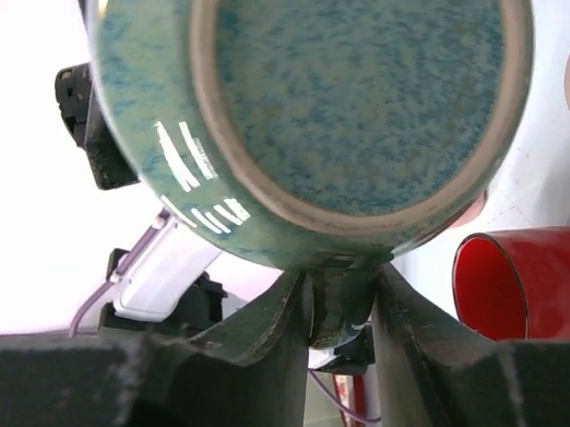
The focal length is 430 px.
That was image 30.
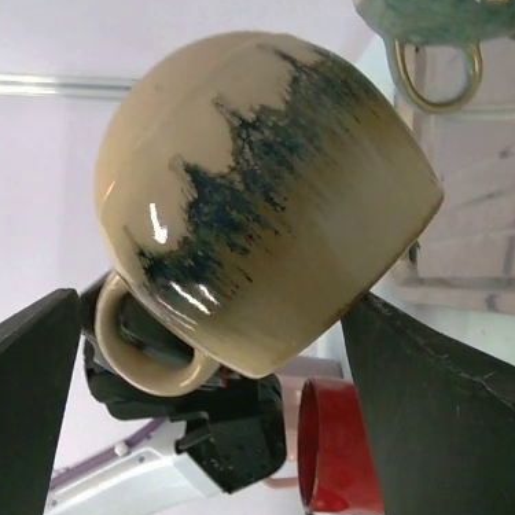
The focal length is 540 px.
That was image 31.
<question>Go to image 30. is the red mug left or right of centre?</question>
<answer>right</answer>
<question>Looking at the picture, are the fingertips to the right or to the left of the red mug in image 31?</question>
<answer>left</answer>
